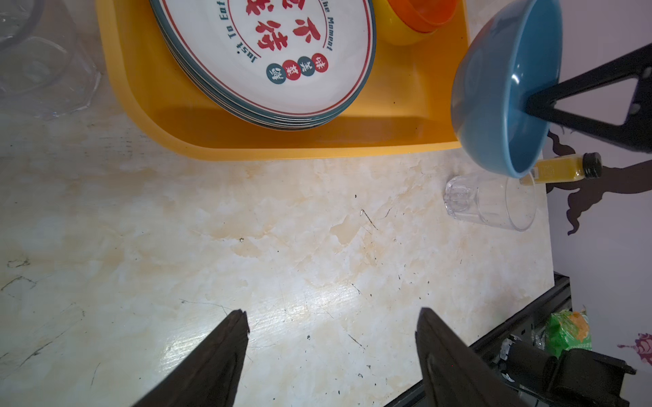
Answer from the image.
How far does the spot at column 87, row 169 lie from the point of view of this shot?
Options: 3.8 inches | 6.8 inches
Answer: 6.8 inches
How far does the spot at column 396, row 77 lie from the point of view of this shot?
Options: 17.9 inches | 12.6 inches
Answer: 12.6 inches
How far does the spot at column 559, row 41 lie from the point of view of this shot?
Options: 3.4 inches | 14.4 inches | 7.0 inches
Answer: 7.0 inches
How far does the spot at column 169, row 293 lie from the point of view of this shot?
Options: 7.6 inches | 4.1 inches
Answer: 7.6 inches
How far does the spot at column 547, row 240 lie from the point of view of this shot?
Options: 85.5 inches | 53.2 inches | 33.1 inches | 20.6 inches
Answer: 20.6 inches
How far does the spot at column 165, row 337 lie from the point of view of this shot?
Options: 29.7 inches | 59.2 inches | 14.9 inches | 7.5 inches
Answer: 7.5 inches
